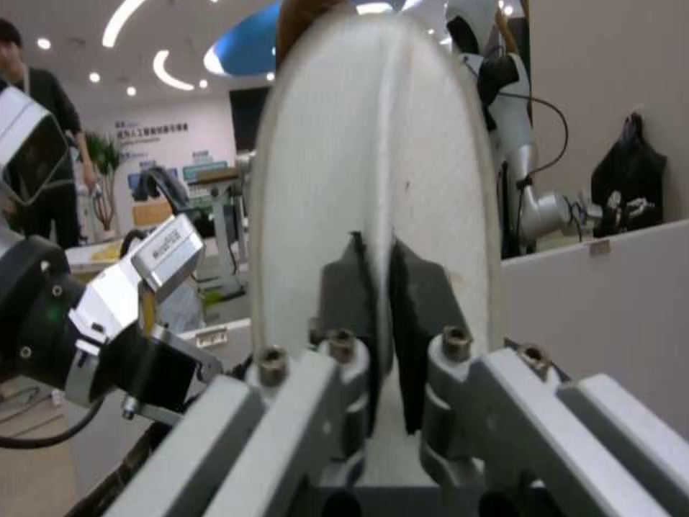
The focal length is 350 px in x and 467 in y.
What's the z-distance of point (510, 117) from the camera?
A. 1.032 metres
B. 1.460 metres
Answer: A
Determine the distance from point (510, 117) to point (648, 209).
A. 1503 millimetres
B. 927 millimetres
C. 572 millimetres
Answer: C
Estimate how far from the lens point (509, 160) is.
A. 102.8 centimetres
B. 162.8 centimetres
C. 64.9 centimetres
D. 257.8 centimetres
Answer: A
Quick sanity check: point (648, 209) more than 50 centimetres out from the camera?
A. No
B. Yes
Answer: B
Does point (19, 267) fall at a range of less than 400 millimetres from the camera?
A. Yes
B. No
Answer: A
